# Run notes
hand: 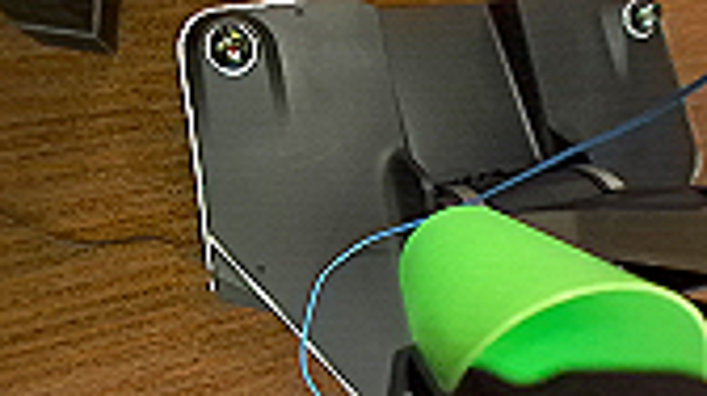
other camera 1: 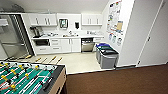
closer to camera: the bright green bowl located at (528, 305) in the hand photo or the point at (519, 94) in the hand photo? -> bright green bowl located at (528, 305) in the hand photo
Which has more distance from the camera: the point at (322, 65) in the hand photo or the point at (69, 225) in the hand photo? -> point at (69, 225) in the hand photo
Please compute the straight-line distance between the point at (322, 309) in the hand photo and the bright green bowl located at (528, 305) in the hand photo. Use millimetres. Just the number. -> 313
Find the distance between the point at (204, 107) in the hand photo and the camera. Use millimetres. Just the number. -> 396
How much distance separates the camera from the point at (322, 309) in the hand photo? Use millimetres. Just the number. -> 391
